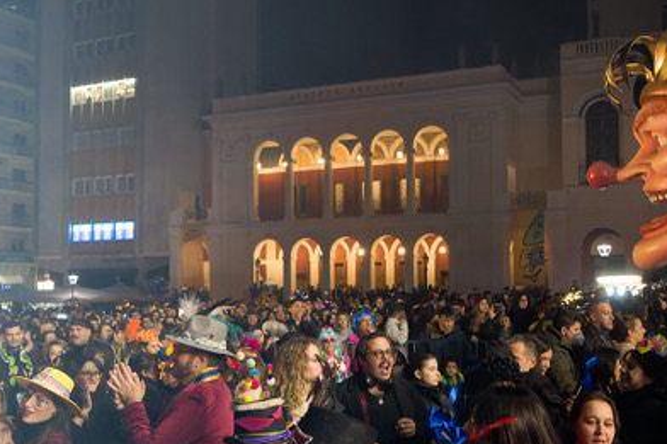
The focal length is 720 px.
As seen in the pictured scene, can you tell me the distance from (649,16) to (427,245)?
16575 mm

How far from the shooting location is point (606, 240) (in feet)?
99.5

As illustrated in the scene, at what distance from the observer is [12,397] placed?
6.91m

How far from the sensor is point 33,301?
26.4 metres

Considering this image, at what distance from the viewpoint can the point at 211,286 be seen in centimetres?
3992

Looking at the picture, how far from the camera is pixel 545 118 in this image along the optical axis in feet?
116

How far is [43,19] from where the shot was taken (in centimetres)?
4998

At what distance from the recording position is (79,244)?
4782 centimetres

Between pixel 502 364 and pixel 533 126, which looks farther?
pixel 533 126

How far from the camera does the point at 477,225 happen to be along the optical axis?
109 ft

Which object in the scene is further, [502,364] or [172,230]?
[172,230]

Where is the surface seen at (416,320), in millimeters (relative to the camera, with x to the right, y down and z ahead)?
(1477, 1763, 12624)

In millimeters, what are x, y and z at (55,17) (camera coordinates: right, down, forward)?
(-17993, -13269, 49534)

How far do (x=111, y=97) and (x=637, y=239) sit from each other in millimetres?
33853

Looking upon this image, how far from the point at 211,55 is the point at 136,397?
4692cm

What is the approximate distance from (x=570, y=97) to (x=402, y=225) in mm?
10243

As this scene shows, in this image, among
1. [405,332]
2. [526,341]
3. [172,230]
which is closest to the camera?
[526,341]

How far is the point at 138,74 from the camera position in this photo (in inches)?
1829

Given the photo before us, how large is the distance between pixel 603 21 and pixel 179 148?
85.8 ft

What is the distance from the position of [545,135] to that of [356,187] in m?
10.8

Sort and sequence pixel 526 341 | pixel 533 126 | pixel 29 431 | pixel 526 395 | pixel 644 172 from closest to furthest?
pixel 526 395, pixel 29 431, pixel 526 341, pixel 644 172, pixel 533 126

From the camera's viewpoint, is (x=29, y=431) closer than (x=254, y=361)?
Yes

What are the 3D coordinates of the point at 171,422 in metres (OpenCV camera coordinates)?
(-0.87, 1.08, 3.91)
